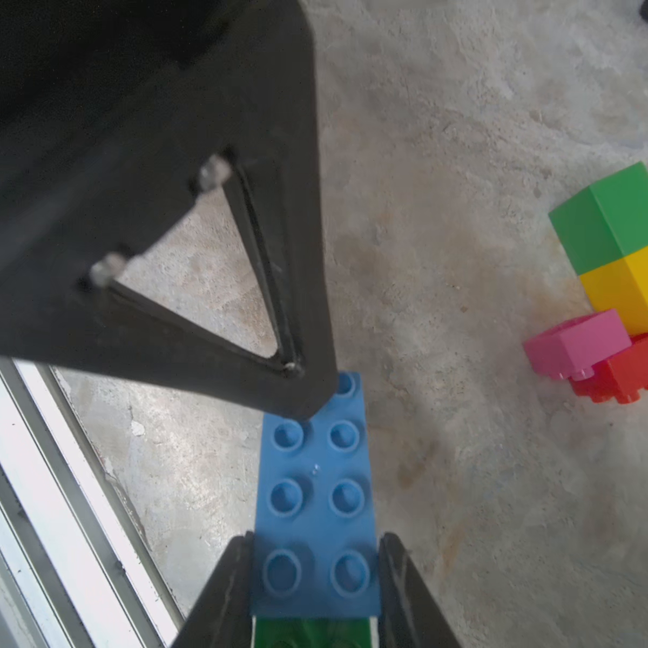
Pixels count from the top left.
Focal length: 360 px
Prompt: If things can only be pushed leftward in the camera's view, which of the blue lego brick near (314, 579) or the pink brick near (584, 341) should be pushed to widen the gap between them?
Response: the blue lego brick

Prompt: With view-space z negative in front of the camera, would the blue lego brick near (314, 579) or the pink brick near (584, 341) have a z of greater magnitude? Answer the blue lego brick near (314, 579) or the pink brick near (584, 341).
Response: the pink brick

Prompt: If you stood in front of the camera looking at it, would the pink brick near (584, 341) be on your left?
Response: yes

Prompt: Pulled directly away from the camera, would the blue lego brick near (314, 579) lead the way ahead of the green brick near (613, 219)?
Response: no

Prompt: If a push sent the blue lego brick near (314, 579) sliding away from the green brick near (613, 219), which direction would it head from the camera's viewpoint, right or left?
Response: left

